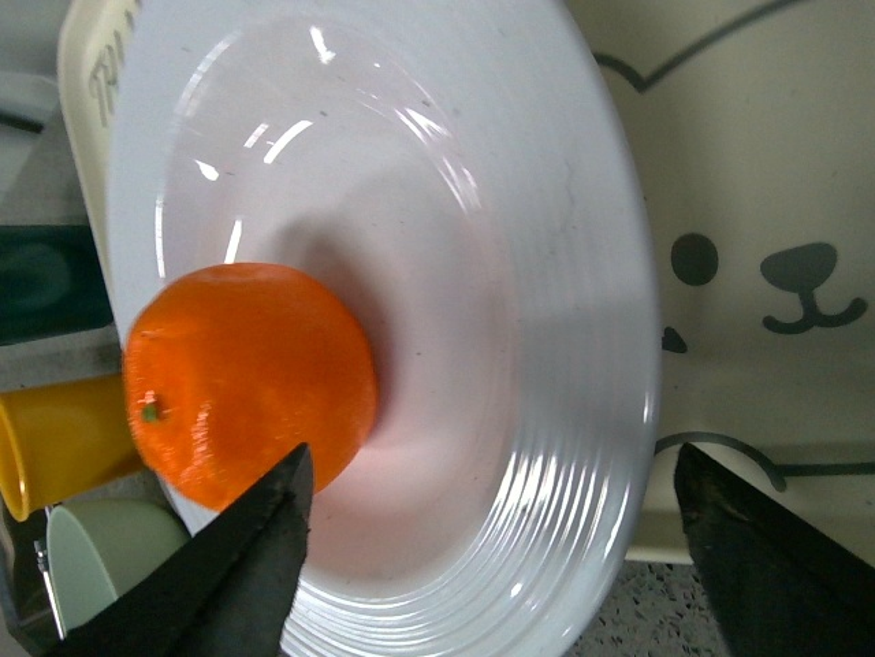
Q: In gripper-forward terms, how far away is the orange near (250, 363) from the tips?
A: Roughly 4 cm.
Q: In the approach direction, what's the distance between the fingertips and the plate near (424, 156)?
A: Roughly 7 cm.
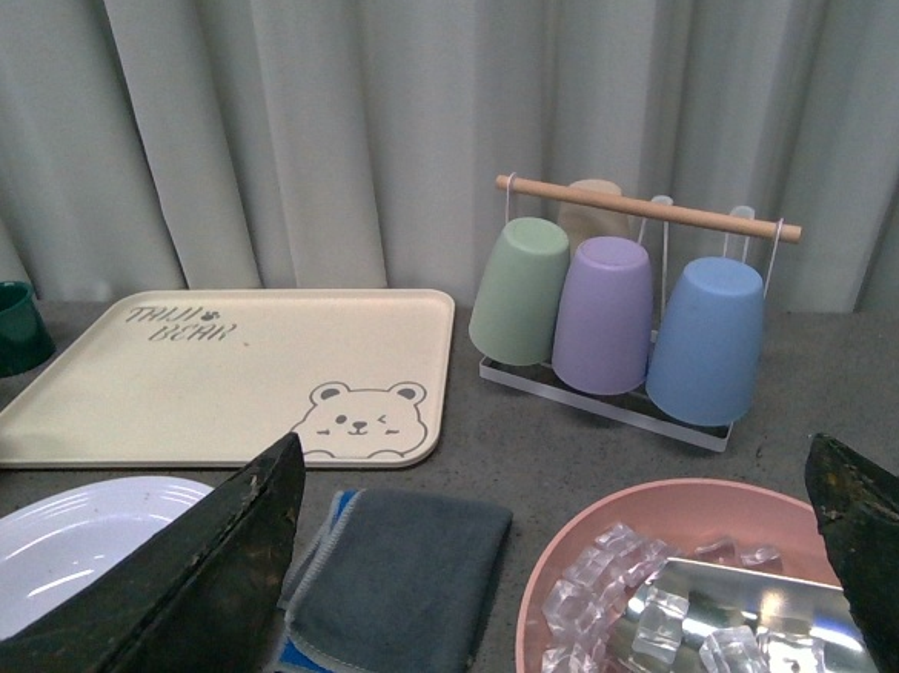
Q: In gripper-forward terms, how far away is the cup rack near (633, 407) from the tips?
A: Roughly 33 cm.
Q: In the approach direction, what's the distance between the fingertips and the plate near (63, 541)?
A: Roughly 19 cm.
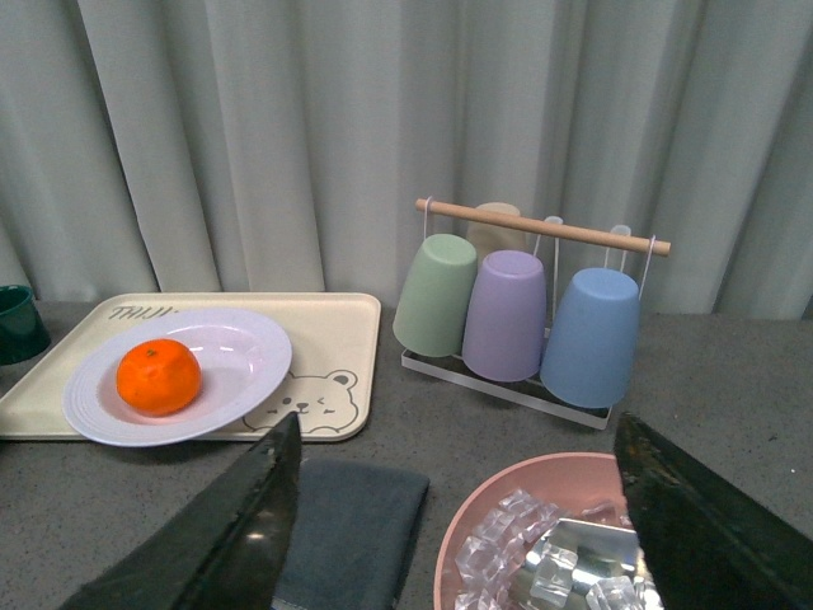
Q: In gripper-forward terms, how far away is the cup rack near (529, 393) from the tips?
A: Roughly 33 cm.
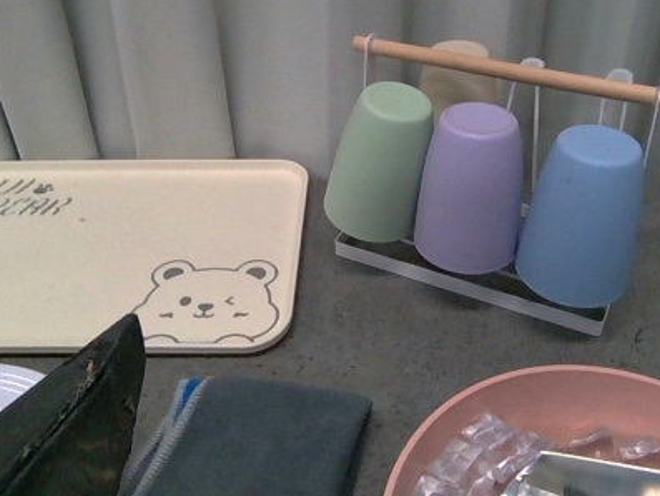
Q: In gripper-forward terms, how far away is the cup rack near (504, 290) from the tips?
A: Roughly 33 cm.
